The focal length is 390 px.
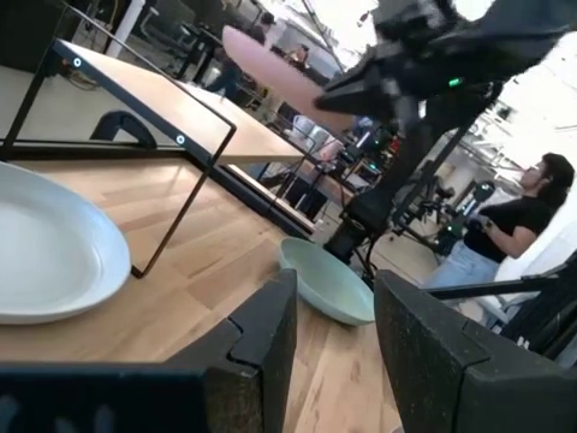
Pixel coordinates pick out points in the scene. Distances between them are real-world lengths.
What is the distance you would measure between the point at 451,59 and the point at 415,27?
0.154 ft

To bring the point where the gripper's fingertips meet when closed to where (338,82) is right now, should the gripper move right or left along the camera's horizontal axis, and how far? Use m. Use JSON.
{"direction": "right", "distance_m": 0.037}

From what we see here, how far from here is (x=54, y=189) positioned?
1.289 ft

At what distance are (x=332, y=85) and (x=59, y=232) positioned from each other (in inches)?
12.16

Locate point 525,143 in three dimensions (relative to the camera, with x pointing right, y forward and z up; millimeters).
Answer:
(2401, 3810, 736)

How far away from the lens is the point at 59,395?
0.035 metres

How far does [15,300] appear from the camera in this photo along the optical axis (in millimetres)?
293

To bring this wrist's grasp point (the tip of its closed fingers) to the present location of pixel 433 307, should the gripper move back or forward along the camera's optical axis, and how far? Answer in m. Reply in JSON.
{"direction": "back", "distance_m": 0.030}

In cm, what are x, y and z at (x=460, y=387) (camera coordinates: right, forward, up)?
(2.7, 5.9, -2.7)

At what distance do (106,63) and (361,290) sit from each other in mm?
496

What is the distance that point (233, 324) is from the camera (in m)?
0.073

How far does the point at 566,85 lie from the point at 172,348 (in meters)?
4.434

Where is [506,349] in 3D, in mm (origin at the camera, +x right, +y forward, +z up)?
(36, 61, -22)

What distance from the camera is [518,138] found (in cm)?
382.7

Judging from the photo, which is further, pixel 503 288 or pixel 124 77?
pixel 503 288

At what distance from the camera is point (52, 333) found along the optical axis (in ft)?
0.945

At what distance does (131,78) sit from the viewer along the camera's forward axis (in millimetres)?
421

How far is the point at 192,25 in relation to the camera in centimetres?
405.5

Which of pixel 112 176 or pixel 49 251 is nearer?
pixel 49 251

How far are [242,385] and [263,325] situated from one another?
0.025 meters

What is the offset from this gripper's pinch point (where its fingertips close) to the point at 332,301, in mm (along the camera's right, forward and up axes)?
(55, 499, -113)

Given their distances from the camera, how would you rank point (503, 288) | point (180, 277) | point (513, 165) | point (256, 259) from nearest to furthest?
1. point (180, 277)
2. point (256, 259)
3. point (503, 288)
4. point (513, 165)

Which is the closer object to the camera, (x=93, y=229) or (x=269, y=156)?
(x=93, y=229)

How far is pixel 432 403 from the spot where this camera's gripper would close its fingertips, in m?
0.044

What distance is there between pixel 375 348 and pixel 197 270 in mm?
293

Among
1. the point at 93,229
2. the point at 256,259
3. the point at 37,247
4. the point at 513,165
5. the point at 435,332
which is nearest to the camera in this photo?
the point at 435,332

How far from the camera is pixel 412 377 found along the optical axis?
3.02 inches
